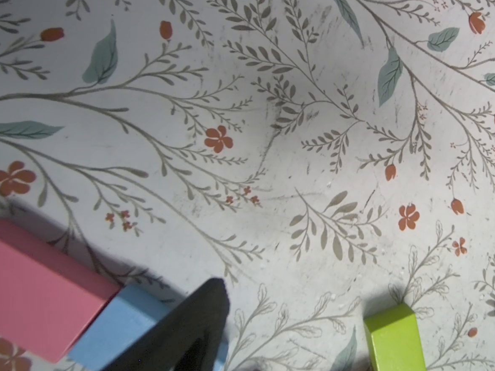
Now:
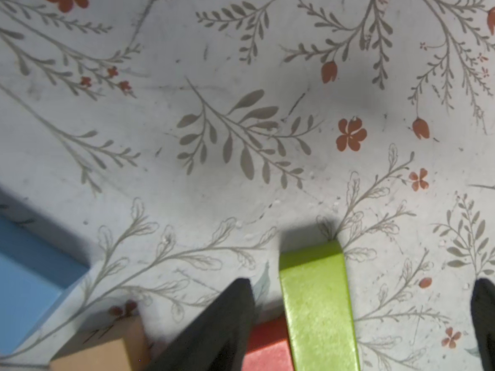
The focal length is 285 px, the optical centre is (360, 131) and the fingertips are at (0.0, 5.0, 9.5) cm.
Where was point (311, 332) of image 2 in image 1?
out of view
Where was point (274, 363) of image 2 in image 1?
out of view
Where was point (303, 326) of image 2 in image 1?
out of view
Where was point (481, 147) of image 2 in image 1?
out of view
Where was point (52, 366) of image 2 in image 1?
out of view
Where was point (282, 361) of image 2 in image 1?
out of view
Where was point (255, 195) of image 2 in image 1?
[344, 272]
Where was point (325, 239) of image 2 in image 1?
[395, 303]
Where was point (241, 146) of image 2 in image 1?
[333, 235]
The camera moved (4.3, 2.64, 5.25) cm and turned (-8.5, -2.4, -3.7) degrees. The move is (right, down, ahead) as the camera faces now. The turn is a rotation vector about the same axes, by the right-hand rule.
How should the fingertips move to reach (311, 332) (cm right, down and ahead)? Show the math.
In image 1: out of view, so can't triangulate
Depth by eye: about 13.2 cm
Right of the camera: about -2.3 cm
Down from the camera: about 8.7 cm
Offset = (right, down, depth) - fingertips = (-2.3, 8.7, 13.2) - (0.0, 5.0, 9.5) = (-2.3, 3.7, 3.7) cm
Is that point where the fingertips would close? no
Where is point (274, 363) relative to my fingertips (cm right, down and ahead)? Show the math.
In image 1: out of view, so can't triangulate
Depth by eye: about 12.8 cm
Right of the camera: about -3.9 cm
Down from the camera: about 9.8 cm
Offset = (right, down, depth) - fingertips = (-3.9, 9.8, 12.8) - (0.0, 5.0, 9.5) = (-3.9, 4.8, 3.3) cm
Is that point where the fingertips would close? no
